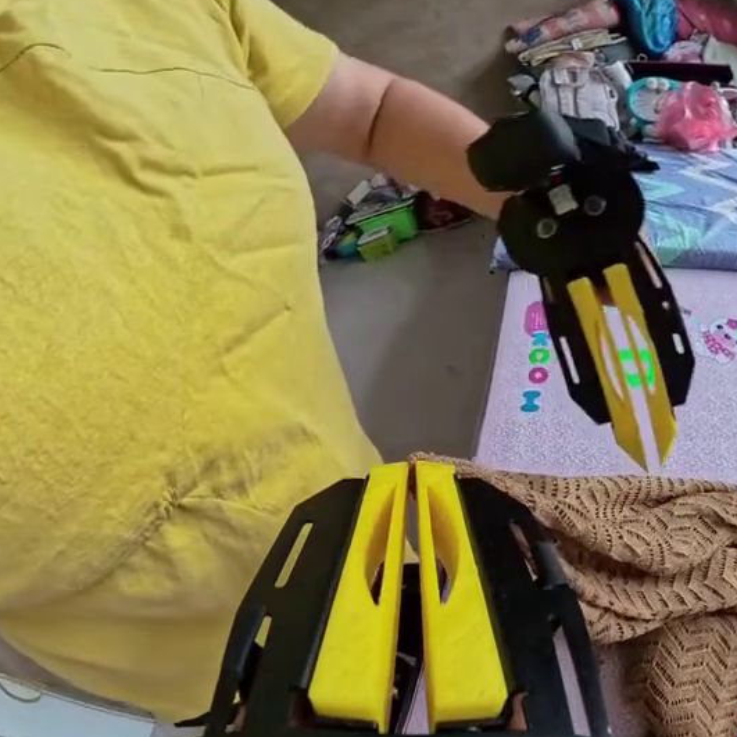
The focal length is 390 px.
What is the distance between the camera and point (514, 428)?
2.046 ft

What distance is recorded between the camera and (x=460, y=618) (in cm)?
6.1

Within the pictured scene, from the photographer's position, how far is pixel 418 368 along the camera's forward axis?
6.777 feet

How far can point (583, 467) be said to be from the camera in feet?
1.675

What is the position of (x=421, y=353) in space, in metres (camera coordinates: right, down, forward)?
(0.285, -0.088, 2.152)

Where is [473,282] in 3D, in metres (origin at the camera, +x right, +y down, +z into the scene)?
(0.654, -0.564, 2.452)

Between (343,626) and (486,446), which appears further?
(486,446)

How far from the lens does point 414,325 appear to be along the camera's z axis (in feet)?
7.809

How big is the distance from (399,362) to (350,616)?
2117 mm

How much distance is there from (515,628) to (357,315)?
9.094ft

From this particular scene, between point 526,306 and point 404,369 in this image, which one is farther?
point 404,369

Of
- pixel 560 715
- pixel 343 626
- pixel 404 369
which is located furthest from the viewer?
pixel 404 369

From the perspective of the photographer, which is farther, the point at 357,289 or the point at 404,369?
the point at 357,289

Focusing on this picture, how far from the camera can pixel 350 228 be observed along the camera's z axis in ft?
11.659

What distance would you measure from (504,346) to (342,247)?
10.029ft

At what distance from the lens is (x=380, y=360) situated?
2269 millimetres

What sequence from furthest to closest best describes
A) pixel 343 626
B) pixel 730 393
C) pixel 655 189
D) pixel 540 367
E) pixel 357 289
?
pixel 357 289 → pixel 655 189 → pixel 540 367 → pixel 730 393 → pixel 343 626

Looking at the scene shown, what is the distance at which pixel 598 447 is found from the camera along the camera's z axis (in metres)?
0.522

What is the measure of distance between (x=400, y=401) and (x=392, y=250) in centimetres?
181.7

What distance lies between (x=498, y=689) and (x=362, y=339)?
8.178 ft

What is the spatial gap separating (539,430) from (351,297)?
8.400 feet

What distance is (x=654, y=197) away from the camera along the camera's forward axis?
931 millimetres

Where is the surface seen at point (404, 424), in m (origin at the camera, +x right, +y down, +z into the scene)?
(0.167, 0.256, 1.813)
